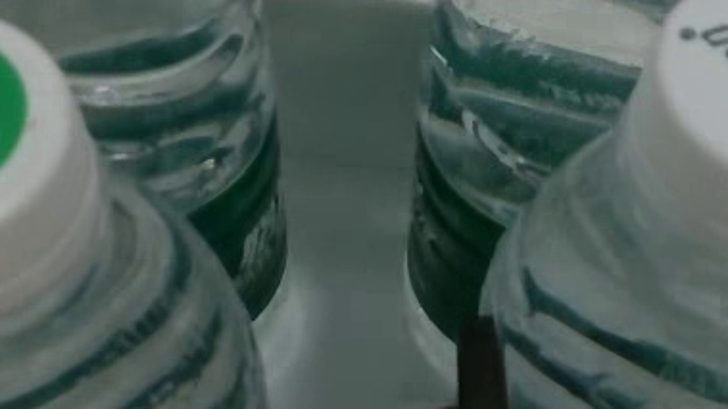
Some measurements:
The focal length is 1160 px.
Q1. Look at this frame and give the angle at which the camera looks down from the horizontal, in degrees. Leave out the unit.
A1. 59

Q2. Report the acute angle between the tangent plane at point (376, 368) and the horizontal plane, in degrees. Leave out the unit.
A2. 2

